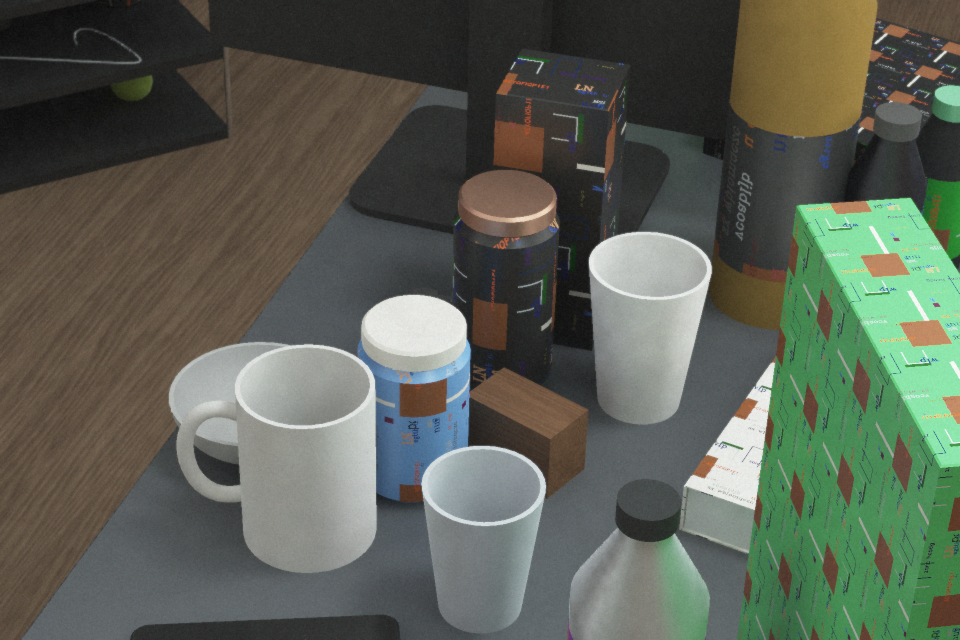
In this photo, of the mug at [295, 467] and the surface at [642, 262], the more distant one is the surface at [642, 262].
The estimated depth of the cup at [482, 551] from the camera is 1.1 meters.
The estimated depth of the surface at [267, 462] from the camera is 1.1 meters.
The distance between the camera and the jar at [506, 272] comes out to 1.2 meters.
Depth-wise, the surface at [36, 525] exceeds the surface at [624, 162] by 0.8 meters.
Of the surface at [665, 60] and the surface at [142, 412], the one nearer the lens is the surface at [665, 60].
